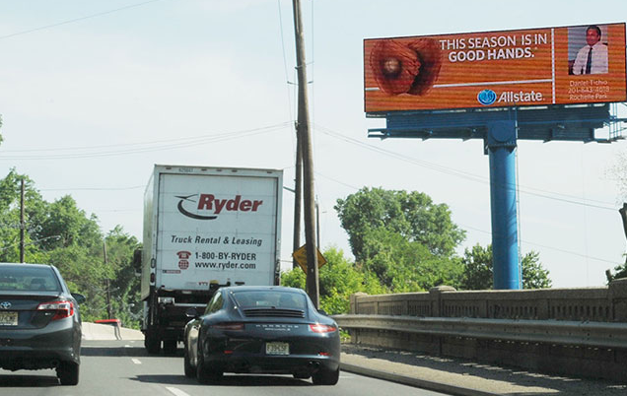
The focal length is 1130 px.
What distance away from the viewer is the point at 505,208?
170 feet

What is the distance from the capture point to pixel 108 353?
26.8 meters

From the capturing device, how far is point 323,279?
212 ft

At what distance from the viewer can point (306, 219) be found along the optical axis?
26878 millimetres

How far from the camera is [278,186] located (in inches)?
943

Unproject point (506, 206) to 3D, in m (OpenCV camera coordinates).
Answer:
(8.80, 0.38, 51.91)

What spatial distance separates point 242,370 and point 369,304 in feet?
45.4

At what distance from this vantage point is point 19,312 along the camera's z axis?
1401cm

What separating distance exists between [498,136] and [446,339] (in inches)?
1223

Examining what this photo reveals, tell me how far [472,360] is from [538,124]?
109 ft

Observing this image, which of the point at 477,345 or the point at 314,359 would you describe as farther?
the point at 477,345

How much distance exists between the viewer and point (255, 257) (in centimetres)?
2391

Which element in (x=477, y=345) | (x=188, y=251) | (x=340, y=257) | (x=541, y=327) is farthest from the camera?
(x=340, y=257)

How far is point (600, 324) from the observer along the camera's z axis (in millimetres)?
14793

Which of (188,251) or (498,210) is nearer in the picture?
(188,251)

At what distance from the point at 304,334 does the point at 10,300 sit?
3937 mm

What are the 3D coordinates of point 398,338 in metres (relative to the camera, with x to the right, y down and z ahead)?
(1.91, 3.14, 25.39)

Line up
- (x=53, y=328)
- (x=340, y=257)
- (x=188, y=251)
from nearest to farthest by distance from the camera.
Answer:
(x=53, y=328), (x=188, y=251), (x=340, y=257)

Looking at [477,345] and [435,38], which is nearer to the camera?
[477,345]

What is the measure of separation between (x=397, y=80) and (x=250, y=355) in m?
39.2

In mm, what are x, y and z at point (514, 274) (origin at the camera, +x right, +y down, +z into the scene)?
(9242, 3520, 52372)

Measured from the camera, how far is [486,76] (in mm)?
52028

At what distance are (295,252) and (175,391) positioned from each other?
14.2 meters
